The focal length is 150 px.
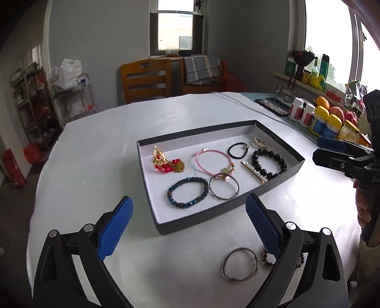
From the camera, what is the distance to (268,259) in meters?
0.136

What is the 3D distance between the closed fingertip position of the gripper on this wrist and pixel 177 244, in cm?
8.4

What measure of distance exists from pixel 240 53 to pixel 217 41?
0.237 metres

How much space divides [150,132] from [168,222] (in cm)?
25.8

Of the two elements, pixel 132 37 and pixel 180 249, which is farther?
pixel 132 37

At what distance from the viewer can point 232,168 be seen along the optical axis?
0.253 m

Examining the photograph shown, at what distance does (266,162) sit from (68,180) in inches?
16.47

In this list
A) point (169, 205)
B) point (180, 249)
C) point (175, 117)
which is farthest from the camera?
point (175, 117)

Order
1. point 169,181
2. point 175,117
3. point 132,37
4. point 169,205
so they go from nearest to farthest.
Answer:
point 169,205 → point 169,181 → point 175,117 → point 132,37

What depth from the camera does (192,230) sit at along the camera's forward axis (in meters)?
0.177

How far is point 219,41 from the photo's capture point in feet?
3.379

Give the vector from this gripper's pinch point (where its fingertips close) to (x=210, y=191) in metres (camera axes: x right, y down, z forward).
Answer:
(0.032, 0.020, 0.093)

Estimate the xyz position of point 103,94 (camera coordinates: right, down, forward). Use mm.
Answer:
(-728, -526, 997)

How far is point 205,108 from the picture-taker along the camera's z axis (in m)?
0.477

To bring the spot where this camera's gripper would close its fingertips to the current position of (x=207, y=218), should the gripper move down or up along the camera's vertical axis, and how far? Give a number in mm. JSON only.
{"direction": "down", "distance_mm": 47}

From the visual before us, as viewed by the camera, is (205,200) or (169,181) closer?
(205,200)

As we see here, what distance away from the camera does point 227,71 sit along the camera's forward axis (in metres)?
1.087

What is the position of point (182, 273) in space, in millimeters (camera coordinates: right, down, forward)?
(-8, 137, 132)

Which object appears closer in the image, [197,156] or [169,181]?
[169,181]

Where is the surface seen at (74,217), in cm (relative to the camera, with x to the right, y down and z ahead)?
(-19.0, 10.0, 16.9)

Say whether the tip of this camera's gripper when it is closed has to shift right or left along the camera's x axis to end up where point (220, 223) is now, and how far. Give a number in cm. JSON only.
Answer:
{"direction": "right", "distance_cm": 4.3}

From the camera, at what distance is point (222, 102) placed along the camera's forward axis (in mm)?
533

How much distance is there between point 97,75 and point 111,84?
144 millimetres

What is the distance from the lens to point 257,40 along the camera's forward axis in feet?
2.780

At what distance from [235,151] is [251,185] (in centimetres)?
9.1

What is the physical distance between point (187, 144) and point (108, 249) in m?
0.257

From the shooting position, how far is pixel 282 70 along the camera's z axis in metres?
0.786
